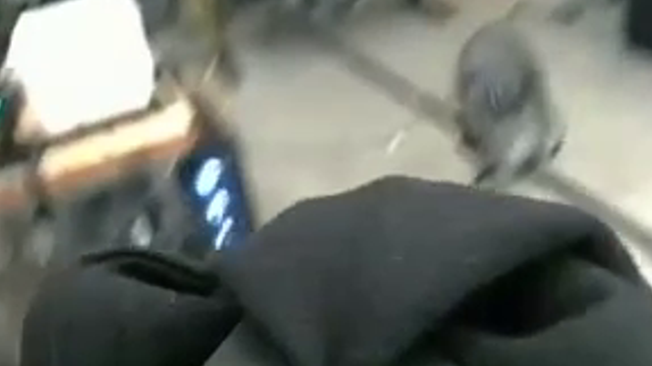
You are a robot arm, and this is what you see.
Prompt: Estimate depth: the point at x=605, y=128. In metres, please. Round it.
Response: 3.06 metres.

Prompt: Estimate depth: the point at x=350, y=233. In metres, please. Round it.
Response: 0.10 metres.

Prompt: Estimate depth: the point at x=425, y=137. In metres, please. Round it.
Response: 3.33 metres.

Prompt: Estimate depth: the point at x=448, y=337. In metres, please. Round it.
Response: 0.09 metres.

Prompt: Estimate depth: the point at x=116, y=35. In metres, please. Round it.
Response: 2.16 metres.

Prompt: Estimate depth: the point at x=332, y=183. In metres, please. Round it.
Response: 3.13 metres.

